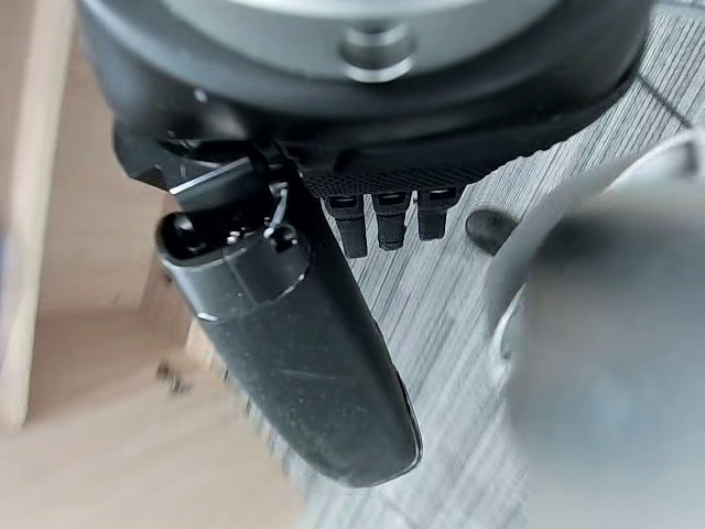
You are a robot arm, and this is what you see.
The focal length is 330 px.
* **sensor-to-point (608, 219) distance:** 10.6cm
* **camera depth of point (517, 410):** 11.5cm
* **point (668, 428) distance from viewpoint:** 7.7cm
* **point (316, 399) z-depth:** 7.3cm
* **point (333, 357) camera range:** 6.9cm
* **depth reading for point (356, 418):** 7.7cm
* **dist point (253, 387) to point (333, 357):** 1.8cm
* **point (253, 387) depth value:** 7.0cm
